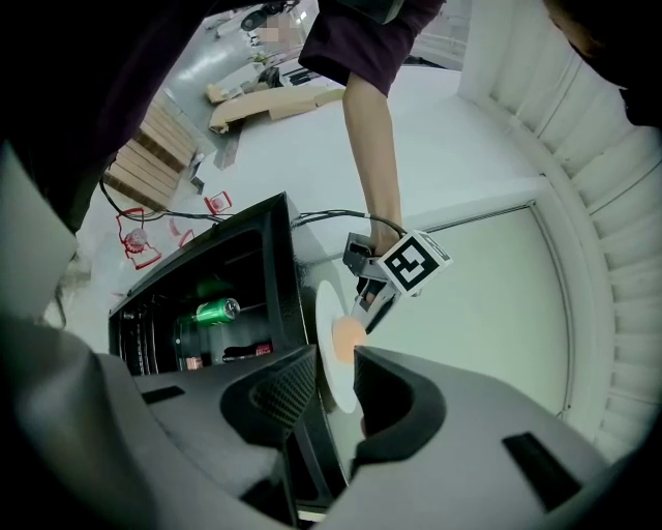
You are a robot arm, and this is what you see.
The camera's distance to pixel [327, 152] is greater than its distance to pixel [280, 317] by 28.9 inches.
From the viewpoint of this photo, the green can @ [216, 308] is 12.7 inches away.
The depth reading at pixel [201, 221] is 27.6 inches.
